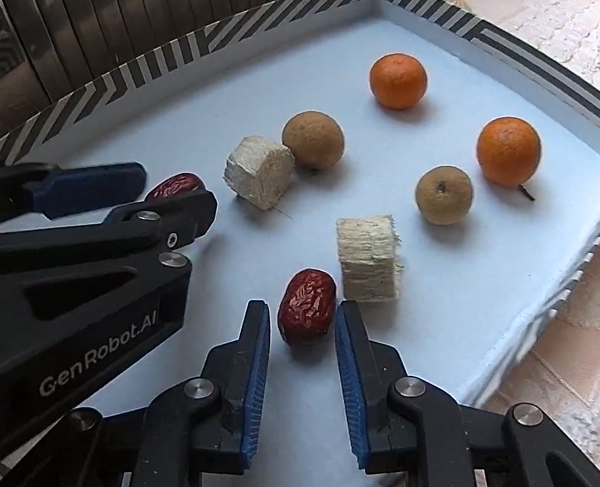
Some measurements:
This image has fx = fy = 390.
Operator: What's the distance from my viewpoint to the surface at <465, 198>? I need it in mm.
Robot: I'd estimate 143 mm.
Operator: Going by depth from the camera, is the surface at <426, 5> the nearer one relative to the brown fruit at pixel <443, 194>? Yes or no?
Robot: No
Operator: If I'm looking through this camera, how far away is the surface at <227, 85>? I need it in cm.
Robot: 21.8 cm.
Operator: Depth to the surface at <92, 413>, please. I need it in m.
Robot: 0.067 m.
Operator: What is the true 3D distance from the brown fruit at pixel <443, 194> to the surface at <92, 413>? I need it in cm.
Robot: Somewhere around 13.6 cm.
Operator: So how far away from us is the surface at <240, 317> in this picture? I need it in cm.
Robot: Looks like 14.2 cm.
